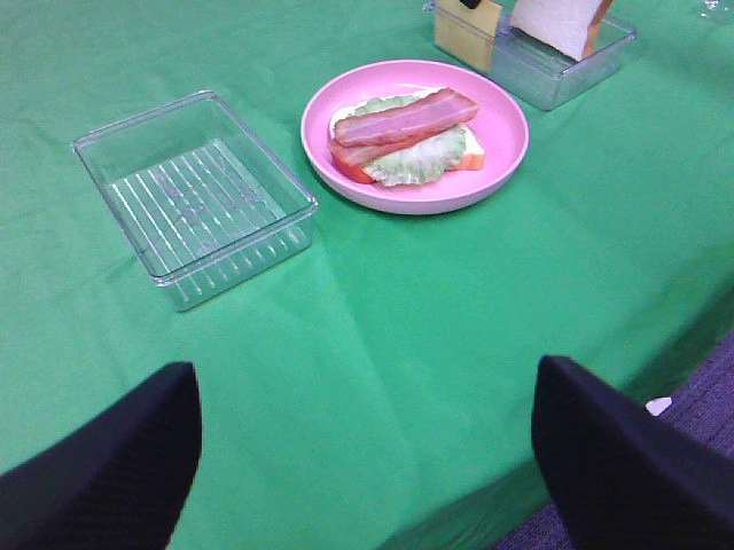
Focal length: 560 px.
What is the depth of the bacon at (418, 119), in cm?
53.6
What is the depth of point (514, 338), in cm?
41.3
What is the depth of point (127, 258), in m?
0.46
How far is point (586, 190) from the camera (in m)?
0.51
